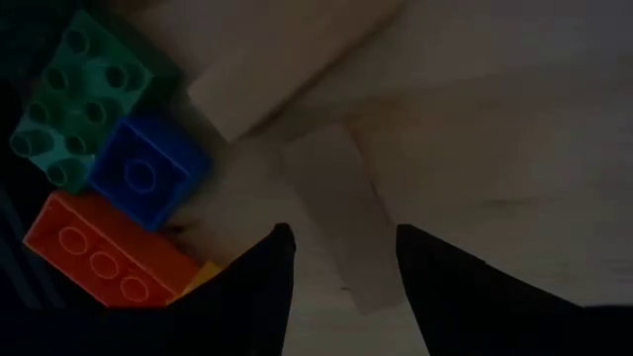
the blue brick at (146, 178) breadth (centimetres) = 3.3
est. distance the orange brick at (107, 251) to the blue brick at (146, 178) (centimetres) = 3.9
the wooden block at (287, 60) → the green brick at (85, 94) length (centimetres) = 7.2
